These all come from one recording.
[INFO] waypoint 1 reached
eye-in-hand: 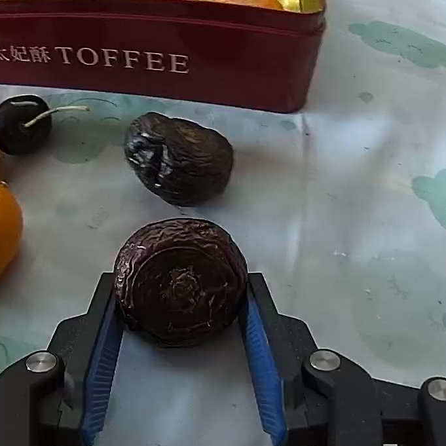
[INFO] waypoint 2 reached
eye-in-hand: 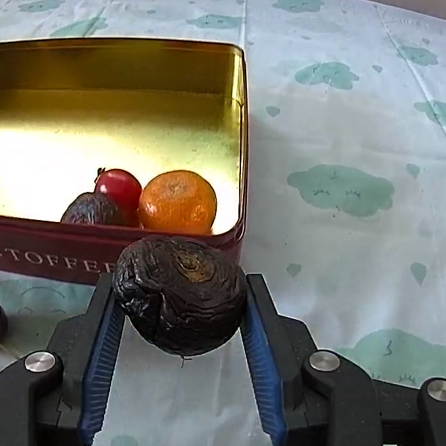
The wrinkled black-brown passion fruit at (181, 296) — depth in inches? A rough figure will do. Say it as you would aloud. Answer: Four inches.
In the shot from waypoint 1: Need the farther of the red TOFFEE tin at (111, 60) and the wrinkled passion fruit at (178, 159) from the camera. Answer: The red TOFFEE tin.
